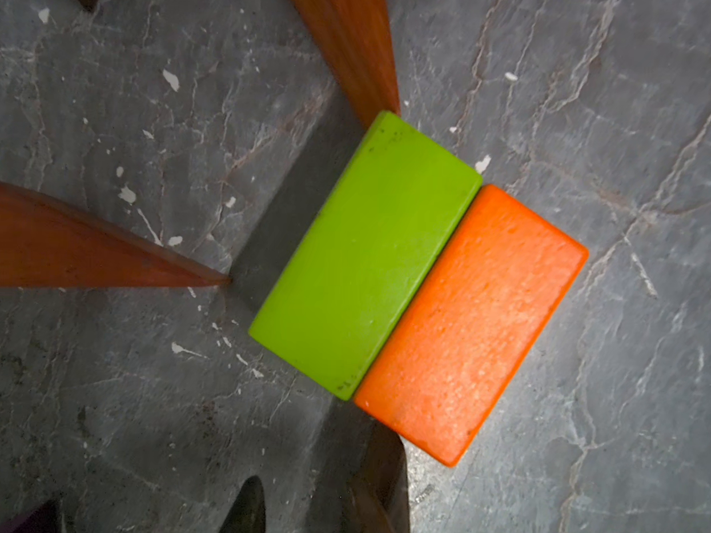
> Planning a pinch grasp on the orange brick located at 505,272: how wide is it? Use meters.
0.03 meters, roughly.
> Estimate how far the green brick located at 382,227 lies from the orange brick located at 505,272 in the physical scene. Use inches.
That's roughly 1 inch.
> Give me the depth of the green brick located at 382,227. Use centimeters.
I'd estimate 9 centimeters.
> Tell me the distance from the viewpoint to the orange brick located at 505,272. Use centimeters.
Somewhere near 9 centimeters.
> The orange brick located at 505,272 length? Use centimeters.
Approximately 6 centimeters.
